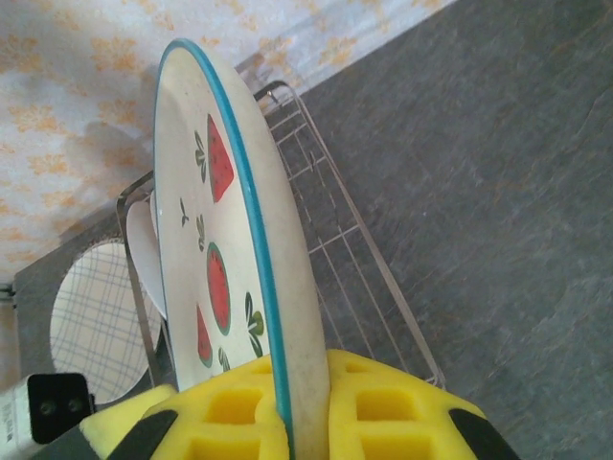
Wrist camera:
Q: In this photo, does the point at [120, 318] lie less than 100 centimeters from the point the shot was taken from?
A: Yes.
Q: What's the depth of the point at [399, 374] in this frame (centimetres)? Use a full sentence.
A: In this image, the depth of the point at [399, 374] is roughly 7.7 centimeters.
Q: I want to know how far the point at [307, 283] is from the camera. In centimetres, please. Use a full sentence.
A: Relative to the camera, the point at [307, 283] sits at a depth of 6.8 centimeters.
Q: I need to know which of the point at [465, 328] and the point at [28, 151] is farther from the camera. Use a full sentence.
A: Of the point at [465, 328] and the point at [28, 151], the one with the larger depth is the point at [28, 151].
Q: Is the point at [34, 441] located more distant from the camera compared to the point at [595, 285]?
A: No.
